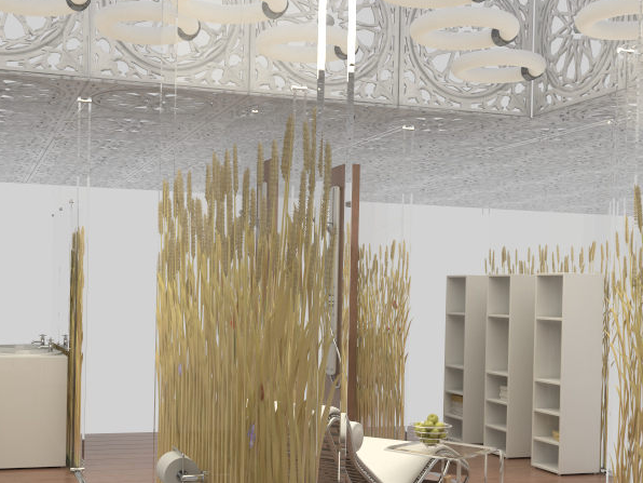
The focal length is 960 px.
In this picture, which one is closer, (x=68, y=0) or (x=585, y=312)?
(x=68, y=0)

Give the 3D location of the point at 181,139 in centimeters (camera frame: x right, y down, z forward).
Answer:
(-50, -36, 344)

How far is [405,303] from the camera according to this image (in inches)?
294

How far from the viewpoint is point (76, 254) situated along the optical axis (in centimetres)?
655

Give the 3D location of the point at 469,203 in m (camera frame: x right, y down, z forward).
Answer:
(2.38, -0.60, 15.64)

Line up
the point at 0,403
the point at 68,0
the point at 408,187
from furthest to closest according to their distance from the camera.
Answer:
the point at 408,187 → the point at 0,403 → the point at 68,0

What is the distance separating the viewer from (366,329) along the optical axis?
805cm

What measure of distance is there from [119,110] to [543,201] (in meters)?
3.60

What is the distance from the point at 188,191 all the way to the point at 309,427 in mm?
1411

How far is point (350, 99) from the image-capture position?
2.17 metres

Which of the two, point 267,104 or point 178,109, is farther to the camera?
point 178,109

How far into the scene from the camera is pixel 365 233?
816 centimetres

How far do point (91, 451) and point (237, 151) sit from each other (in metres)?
5.30

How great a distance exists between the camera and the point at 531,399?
7.69 metres

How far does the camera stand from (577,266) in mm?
7459

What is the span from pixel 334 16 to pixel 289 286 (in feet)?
2.08

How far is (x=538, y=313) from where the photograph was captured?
733cm

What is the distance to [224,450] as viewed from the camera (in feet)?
9.05

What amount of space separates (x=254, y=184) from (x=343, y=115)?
0.47 m

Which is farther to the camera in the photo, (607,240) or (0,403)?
(607,240)

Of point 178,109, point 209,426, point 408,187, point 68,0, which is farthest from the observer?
point 408,187

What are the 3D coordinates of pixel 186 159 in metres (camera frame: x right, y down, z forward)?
(-0.48, -0.29, 3.37)

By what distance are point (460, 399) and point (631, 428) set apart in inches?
217
